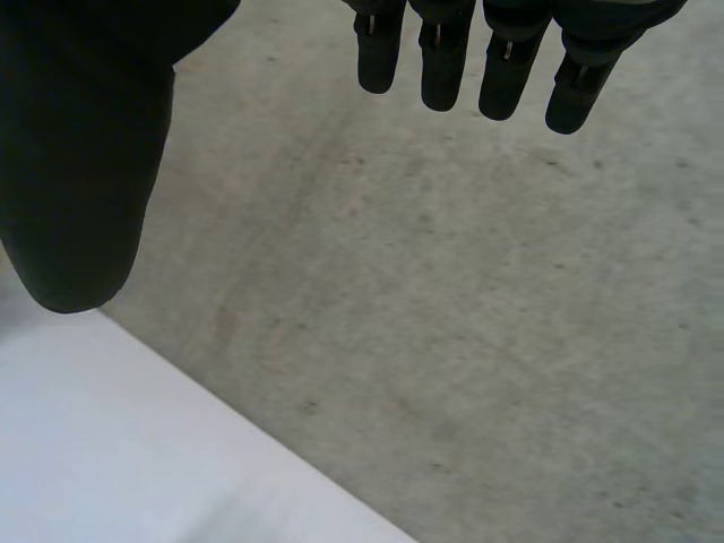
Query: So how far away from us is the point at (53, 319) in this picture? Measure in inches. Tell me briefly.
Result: Around 24.3 in.
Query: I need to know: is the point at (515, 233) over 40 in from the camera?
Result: no
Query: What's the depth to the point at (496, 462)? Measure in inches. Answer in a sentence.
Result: It's about 25.0 in away.
